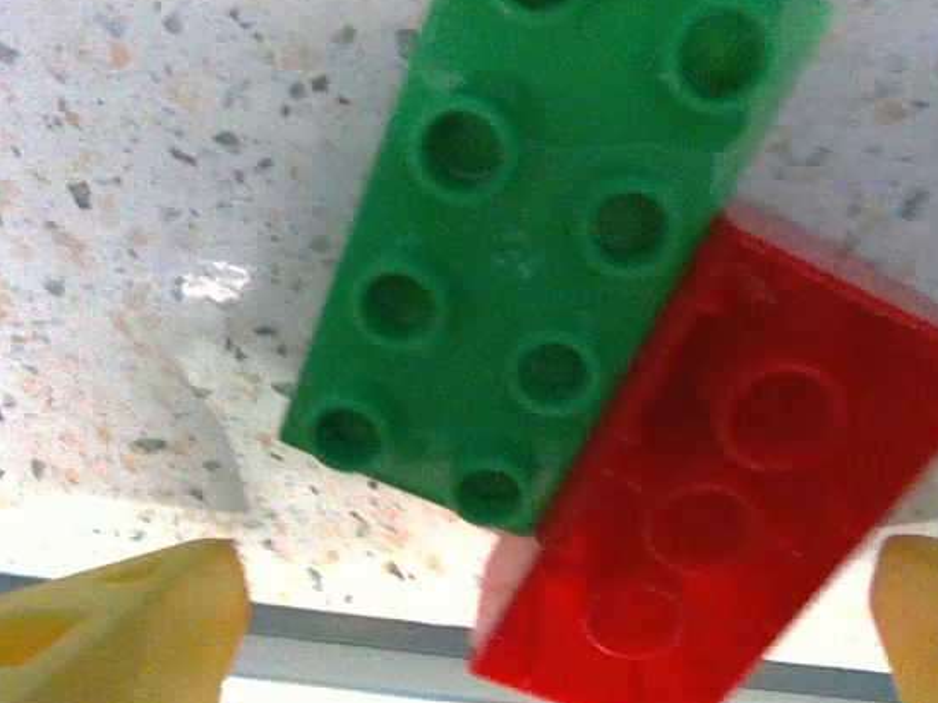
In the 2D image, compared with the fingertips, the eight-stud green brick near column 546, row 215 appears higher.
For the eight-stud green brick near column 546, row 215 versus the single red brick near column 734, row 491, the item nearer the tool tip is the single red brick.
